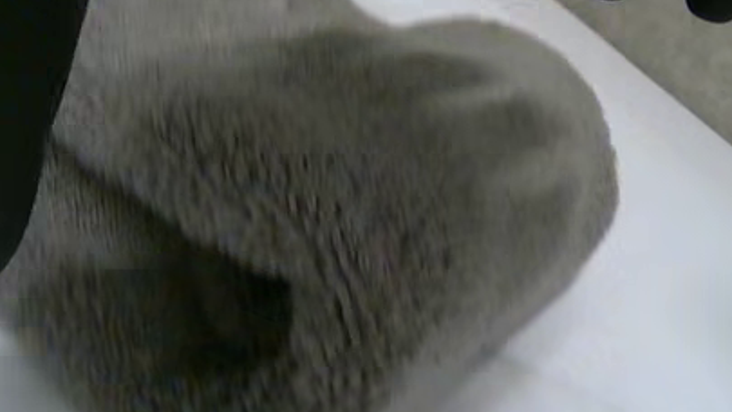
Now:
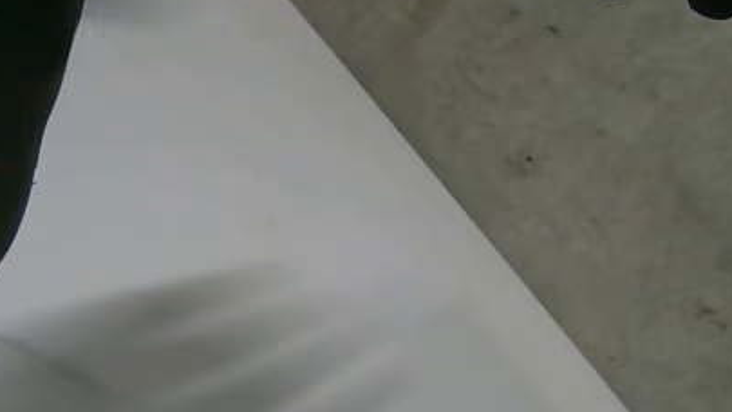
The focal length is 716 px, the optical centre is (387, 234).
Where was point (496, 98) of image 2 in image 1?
out of view
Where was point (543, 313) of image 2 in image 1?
out of view
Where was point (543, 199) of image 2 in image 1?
out of view
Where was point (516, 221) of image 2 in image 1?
out of view
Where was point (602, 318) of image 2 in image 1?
out of view
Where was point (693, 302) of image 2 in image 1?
out of view
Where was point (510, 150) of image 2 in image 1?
out of view
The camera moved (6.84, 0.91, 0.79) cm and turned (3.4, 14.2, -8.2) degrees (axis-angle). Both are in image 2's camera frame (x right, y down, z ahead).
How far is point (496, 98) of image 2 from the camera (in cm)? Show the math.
Match in image 1: out of view, so can't triangulate
Depth: about 66.4 cm
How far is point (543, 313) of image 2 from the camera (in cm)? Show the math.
Match in image 1: out of view, so can't triangulate
Depth: about 64.4 cm
